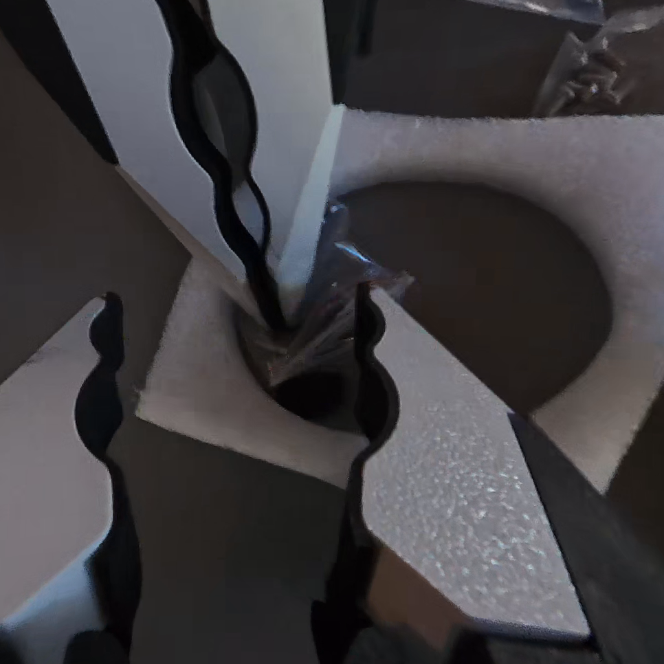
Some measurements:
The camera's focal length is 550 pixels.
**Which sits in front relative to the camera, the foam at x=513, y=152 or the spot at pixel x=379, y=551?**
The spot at pixel x=379, y=551

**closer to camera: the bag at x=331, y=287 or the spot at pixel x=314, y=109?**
The spot at pixel x=314, y=109

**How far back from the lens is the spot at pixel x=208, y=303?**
16.9 centimeters

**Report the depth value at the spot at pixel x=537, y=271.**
15.7 centimeters

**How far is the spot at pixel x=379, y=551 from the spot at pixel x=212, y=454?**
10.1 centimeters

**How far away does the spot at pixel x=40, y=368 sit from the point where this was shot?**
9.6 centimeters

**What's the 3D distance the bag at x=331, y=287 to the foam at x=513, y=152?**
6.0 centimeters

